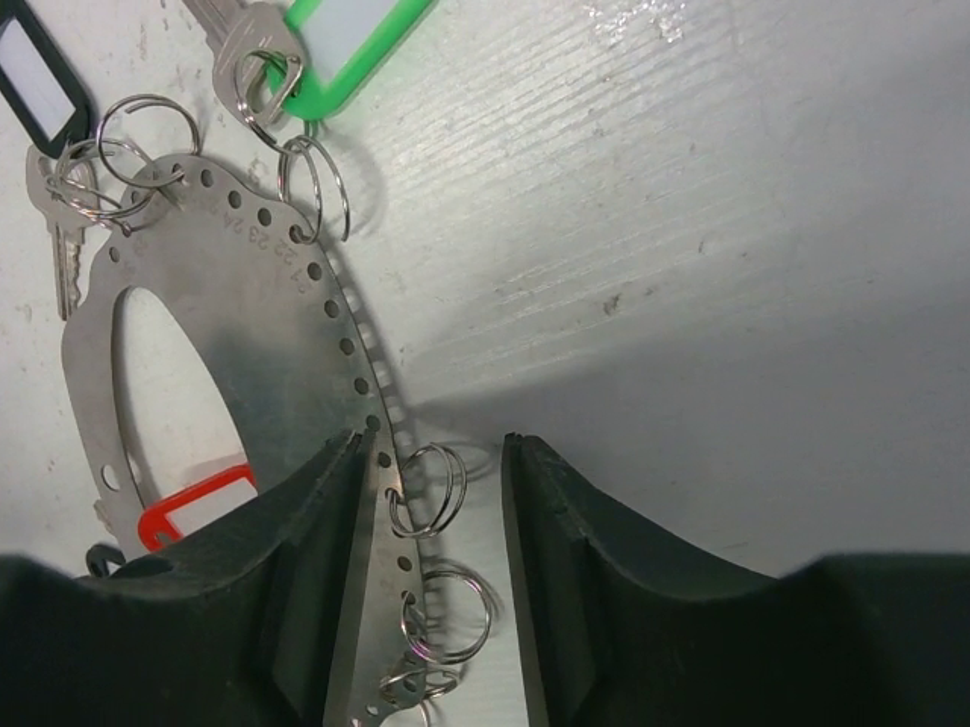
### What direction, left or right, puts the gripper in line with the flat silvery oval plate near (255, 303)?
Left

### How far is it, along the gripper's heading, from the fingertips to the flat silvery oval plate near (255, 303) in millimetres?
36 mm

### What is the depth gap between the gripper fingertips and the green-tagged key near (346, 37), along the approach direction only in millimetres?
56 mm

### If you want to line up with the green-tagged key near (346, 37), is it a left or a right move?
Left

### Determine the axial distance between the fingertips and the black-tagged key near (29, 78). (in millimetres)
87 mm

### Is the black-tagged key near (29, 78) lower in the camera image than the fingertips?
No

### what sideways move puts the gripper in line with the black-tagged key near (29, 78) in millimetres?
Left by 109 mm

